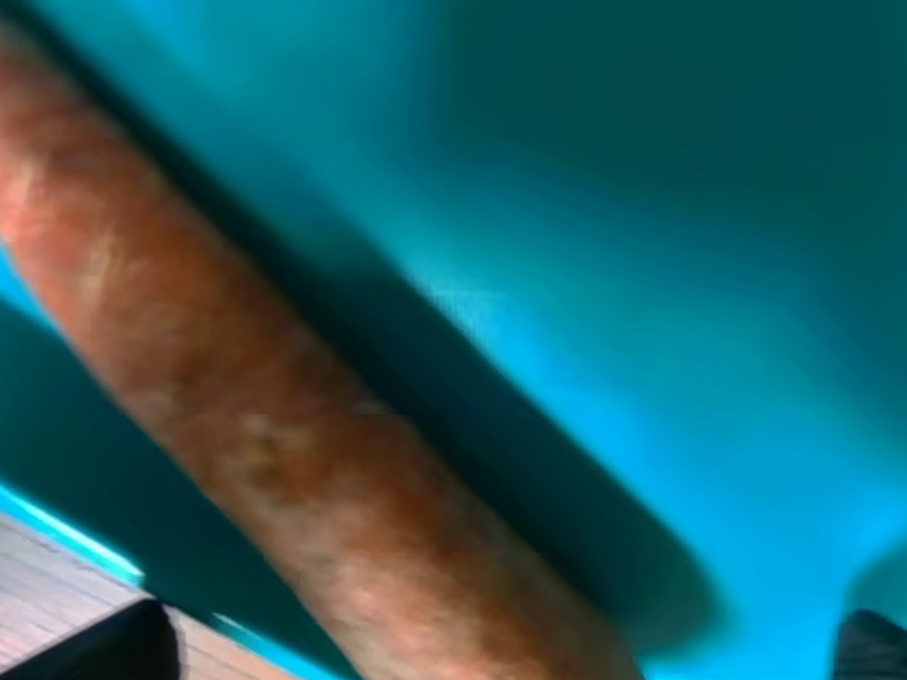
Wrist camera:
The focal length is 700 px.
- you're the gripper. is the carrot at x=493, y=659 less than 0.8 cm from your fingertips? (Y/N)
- N
